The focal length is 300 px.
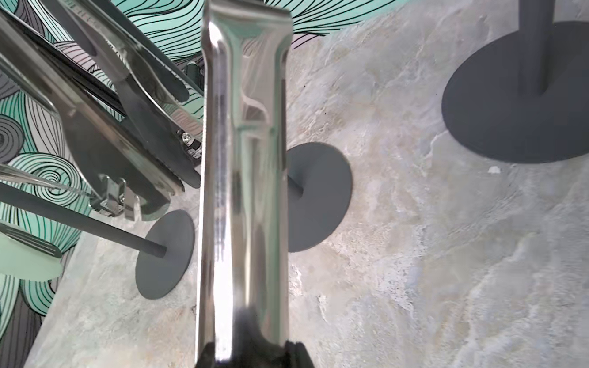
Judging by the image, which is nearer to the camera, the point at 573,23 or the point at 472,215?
the point at 472,215

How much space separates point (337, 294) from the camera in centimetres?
30.6

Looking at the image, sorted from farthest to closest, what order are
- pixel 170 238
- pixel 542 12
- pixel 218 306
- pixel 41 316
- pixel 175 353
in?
pixel 41 316 → pixel 170 238 → pixel 175 353 → pixel 542 12 → pixel 218 306

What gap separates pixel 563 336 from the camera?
229mm

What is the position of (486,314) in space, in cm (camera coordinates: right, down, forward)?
(14.4, 9.4, 25.1)

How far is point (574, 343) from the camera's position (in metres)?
0.226

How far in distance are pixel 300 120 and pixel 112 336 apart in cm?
43.1

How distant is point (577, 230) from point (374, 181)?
15.6 cm

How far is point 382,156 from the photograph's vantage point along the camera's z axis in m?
0.357

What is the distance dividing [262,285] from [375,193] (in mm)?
271

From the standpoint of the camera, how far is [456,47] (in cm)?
37.9

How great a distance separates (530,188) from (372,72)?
8.81 inches

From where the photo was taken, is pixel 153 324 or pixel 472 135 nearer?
pixel 472 135

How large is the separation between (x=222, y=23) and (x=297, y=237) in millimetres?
286

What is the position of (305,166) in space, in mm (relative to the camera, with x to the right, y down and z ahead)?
(13, -22, 400)

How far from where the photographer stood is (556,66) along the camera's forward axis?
31.3 centimetres

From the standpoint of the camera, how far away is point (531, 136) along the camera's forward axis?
11.64 inches

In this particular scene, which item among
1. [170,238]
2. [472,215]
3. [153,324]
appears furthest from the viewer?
[170,238]

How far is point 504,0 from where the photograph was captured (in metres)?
0.378

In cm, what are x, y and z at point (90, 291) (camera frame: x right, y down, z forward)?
(-38.5, 18.9, 50.8)

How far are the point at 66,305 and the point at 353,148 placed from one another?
0.599 meters

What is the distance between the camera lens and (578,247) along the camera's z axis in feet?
0.815

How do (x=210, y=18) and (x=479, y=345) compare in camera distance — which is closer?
(x=210, y=18)
